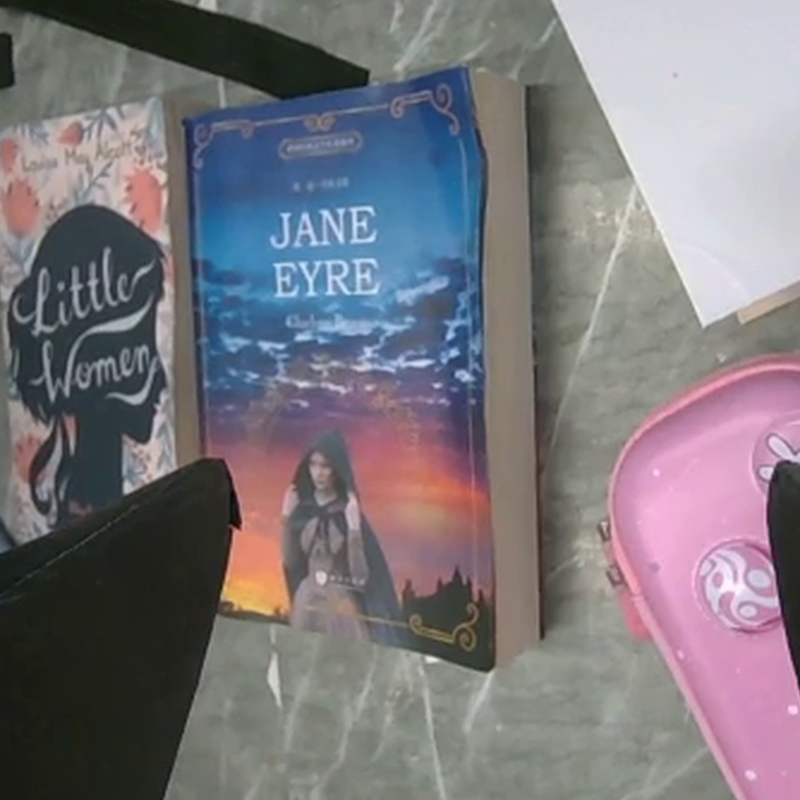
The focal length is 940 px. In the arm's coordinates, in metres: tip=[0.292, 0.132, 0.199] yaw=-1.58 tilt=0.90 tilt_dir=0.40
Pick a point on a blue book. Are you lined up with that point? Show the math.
Blue book: at (358, 279)
Where the gripper would land if lowered straight down: (744, 392)
Gap right in the picture: about -0.145 m
Gap up in the picture: about 0.035 m
Picture right, in the arm's axes = (cos(yaw), sin(yaw)) = (cos(-1.58), sin(-1.58)) = (-0.009, -1.000)
Picture up, in the arm's axes = (-sin(yaw), cos(yaw)) = (1.000, -0.009)
Move = gap right * picture right + gap up * picture up = -0.145 * (-0.009, -1.000) + 0.035 * (1.000, -0.009) = (0.036, 0.145) m
New position = tip + move = (0.292, 0.132) + (0.036, 0.145) = (0.328, 0.277) m
Length of the move = sqrt(0.036^2 + 0.145^2) = 0.149 m
Lined up (within 0.02 m)? 0.149 >= 0.02, so no
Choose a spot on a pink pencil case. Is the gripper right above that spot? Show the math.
Pink pencil case: at (693, 573)
Where the gripper would land if lowered straight down: (744, 392)
Gap right in the picture: about -0.014 m
Gap up in the picture: about -0.057 m
Picture right, in the arm's axes = (cos(yaw), sin(yaw)) = (cos(-1.58), sin(-1.58)) = (-0.009, -1.000)
Picture up, in the arm's axes = (-sin(yaw), cos(yaw)) = (1.000, -0.009)
Move = gap right * picture right + gap up * picture up = -0.014 * (-0.009, -1.000) + (-0.057) * (1.000, -0.009) = (-0.057, 0.015) m
New position = tip + move = (0.292, 0.132) + (-0.057, 0.015) = (0.235, 0.147) m
Length of the move = sqrt((-0.057)^2 + 0.015^2) = 0.059 m
Lined up (within 0.02 m)? 0.059 >= 0.02, so no
